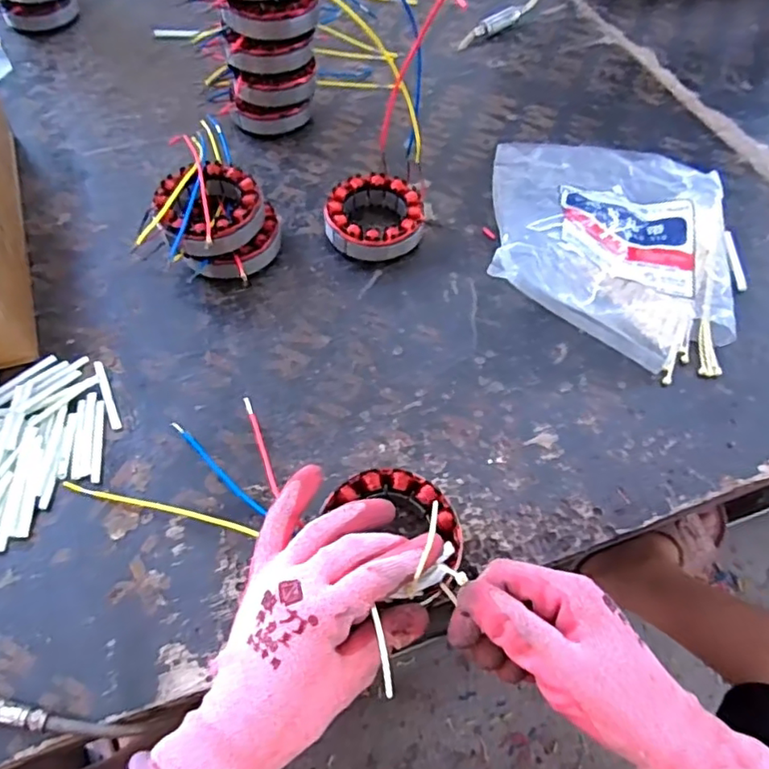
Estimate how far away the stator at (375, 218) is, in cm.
51.4
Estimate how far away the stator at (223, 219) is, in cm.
46.7
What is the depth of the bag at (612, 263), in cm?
48.6
